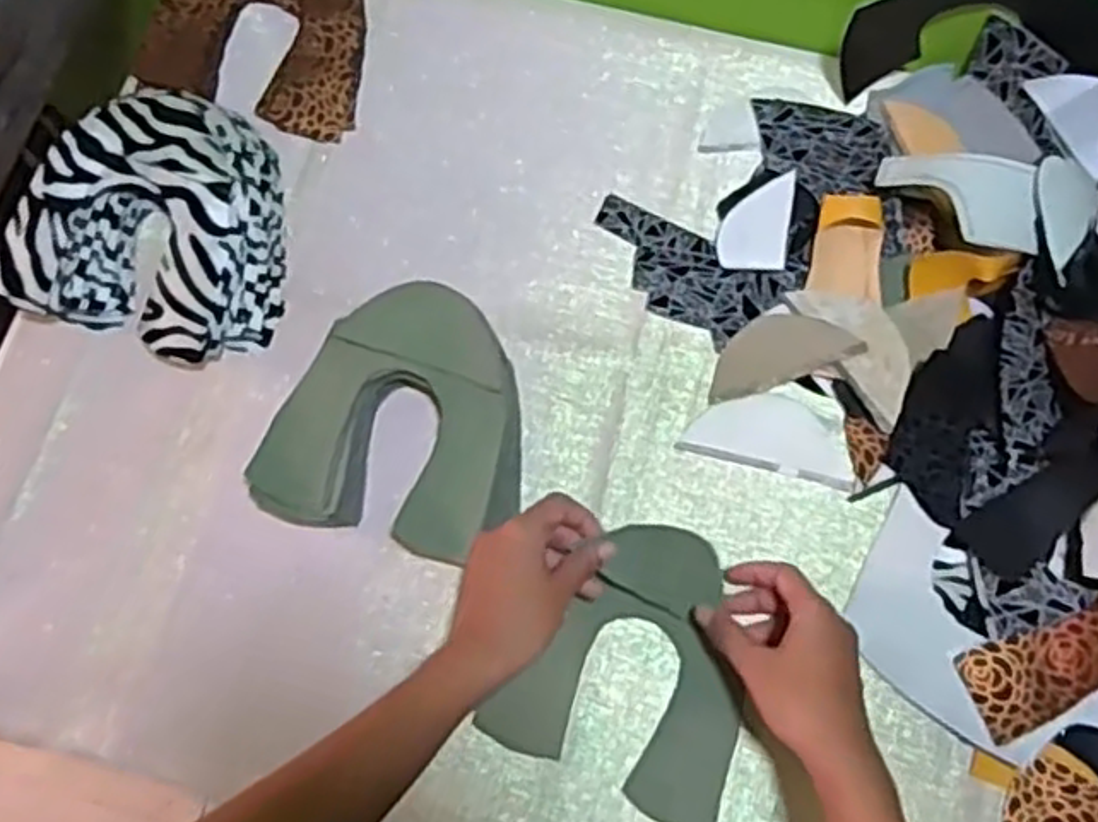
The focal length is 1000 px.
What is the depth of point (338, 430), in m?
0.633
